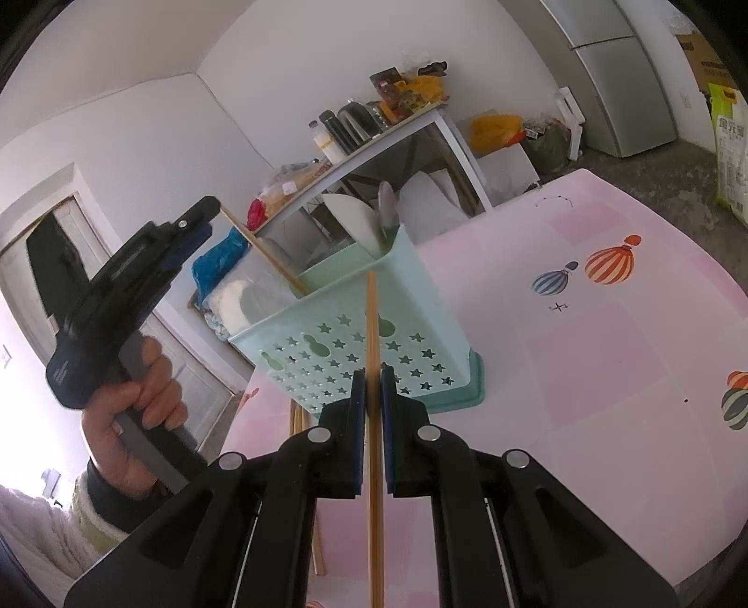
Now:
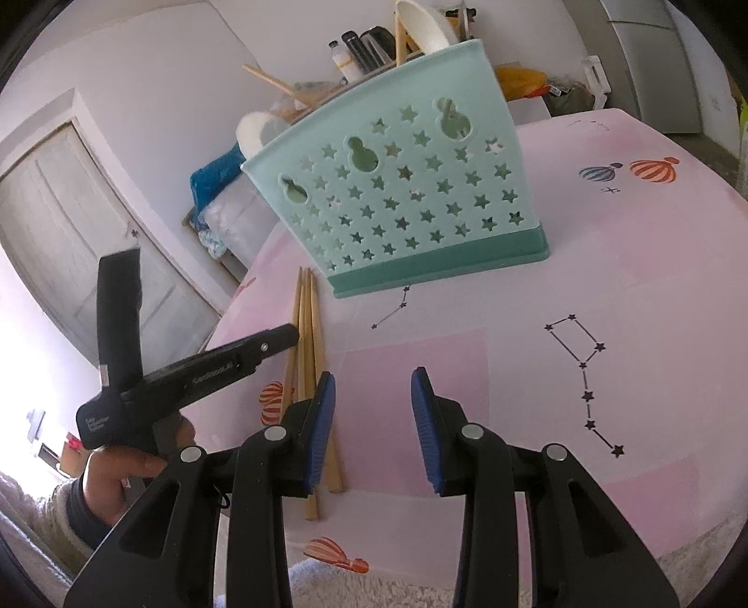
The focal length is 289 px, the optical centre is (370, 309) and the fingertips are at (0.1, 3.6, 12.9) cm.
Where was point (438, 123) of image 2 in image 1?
[368, 326]
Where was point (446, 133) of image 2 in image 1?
[376, 333]
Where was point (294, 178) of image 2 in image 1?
[270, 355]
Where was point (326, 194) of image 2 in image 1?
[296, 366]
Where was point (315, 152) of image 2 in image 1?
[282, 340]
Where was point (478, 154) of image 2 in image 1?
[406, 344]
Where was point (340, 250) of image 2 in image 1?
[317, 399]
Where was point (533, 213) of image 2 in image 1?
[462, 375]
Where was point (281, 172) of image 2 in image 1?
[260, 349]
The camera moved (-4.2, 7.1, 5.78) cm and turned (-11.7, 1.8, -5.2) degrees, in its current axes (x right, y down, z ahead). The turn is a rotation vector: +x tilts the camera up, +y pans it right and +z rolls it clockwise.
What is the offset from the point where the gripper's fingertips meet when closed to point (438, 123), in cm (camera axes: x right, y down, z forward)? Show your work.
In image 1: (368, 326)
Lens distortion: too large to triangulate
Estimated depth ≈ 12.6 cm
Right of the camera ≈ 3.6 cm
Down from the camera ≈ -9.8 cm
From the fingertips = (right, down, depth) − fingertips = (3.6, -9.8, 12.6) − (0.1, 3.6, 12.9) = (3.5, -13.4, -0.3) cm
Would closing now pinch that exact spot? no
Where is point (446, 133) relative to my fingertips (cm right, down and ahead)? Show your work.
In image 1: (376, 333)
Lens distortion: too large to triangulate
Estimated depth ≈ 12.9 cm
Right of the camera ≈ 4.0 cm
Down from the camera ≈ -9.4 cm
From the fingertips = (right, down, depth) − fingertips = (4.0, -9.4, 12.9) − (0.1, 3.6, 12.9) = (3.9, -13.0, 0.0) cm
Would closing now pinch that exact spot? no
